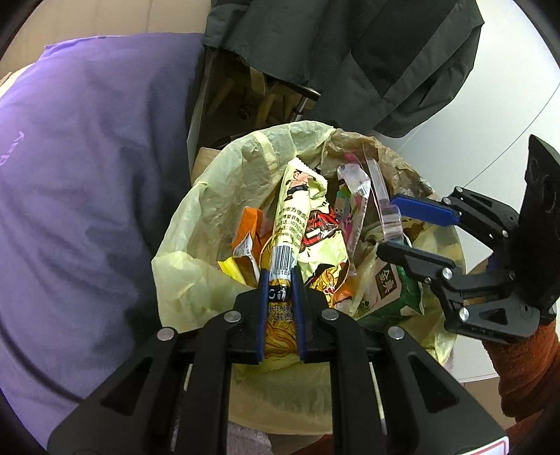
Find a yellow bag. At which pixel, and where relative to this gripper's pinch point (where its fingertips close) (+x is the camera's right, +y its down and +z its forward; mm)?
(217, 182), offset (-40, -62, 7)

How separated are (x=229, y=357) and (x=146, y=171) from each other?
159 mm

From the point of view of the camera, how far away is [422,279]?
0.104 m

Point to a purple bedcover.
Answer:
(88, 158)

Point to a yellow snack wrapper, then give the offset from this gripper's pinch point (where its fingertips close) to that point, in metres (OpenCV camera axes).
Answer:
[298,196], offset (0.014, -0.052, 0.008)

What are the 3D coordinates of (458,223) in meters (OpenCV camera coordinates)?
(0.141, 0.000, 0.123)

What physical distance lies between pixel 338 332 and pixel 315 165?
0.154m

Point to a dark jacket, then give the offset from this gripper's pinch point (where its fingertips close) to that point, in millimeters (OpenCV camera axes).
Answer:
(368, 53), offset (165, -346, 141)

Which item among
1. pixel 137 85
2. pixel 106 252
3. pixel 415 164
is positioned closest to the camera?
pixel 106 252

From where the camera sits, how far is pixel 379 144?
0.174 metres

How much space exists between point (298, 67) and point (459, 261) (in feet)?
1.361

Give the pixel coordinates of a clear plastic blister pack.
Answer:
(380,196)

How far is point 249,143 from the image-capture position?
15.4cm

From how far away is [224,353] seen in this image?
0.059 meters

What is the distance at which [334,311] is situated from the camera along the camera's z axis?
7.8 cm

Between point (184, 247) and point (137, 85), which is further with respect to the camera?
point (137, 85)

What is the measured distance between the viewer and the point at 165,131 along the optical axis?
0.187 m

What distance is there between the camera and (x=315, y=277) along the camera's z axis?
0.420 feet

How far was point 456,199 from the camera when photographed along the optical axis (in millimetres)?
128

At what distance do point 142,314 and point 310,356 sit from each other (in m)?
0.116

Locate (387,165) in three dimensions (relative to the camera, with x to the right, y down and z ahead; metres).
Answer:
(0.100, -0.053, 0.171)

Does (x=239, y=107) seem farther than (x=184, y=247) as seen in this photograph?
Yes
